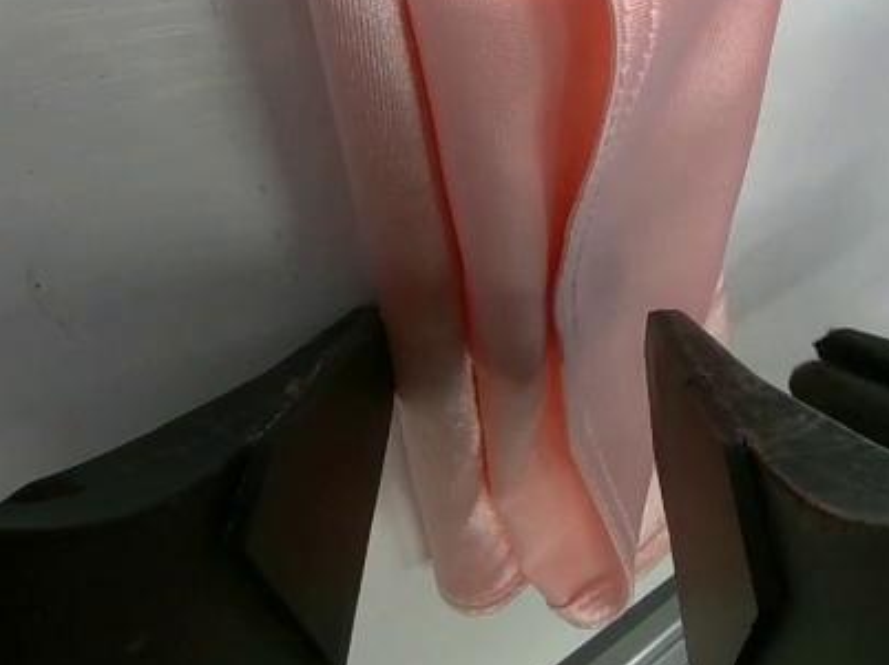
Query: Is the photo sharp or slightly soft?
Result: Slightly soft
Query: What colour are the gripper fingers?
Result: The gripper fingers are black.
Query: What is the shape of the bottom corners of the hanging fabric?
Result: Rounded
